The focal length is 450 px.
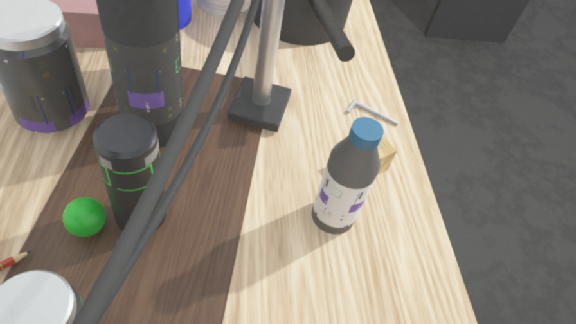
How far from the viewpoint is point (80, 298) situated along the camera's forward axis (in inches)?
13.68

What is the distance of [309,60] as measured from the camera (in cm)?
70.7

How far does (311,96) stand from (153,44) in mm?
271

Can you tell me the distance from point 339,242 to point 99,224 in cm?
25.3

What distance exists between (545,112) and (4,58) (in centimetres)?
198.3

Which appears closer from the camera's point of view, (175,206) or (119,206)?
(119,206)

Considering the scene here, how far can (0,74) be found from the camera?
1.557 feet

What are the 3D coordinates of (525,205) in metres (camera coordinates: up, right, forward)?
(-0.149, 0.816, 1.556)

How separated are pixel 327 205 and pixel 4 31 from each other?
36.7cm

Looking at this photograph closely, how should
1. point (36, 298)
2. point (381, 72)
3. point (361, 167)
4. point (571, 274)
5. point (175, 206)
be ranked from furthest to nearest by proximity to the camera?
point (571, 274) > point (381, 72) > point (175, 206) > point (361, 167) > point (36, 298)

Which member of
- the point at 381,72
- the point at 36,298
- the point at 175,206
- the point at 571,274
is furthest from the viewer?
the point at 571,274

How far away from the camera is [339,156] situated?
1.426 ft

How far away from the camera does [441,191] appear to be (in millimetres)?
1543

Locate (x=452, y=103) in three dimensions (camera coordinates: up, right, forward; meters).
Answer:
(0.237, 0.671, 1.845)

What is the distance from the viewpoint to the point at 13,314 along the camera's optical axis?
0.32m

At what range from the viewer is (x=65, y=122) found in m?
0.54

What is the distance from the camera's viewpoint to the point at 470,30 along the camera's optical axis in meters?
2.12

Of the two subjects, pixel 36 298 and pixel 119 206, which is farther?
pixel 119 206

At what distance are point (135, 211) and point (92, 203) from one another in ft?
0.75

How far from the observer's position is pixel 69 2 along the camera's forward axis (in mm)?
620

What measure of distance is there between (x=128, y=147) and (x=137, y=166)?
1.9 centimetres

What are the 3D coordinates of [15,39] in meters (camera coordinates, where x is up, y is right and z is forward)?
(0.120, -0.267, 0.443)

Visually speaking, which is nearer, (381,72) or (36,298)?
(36,298)
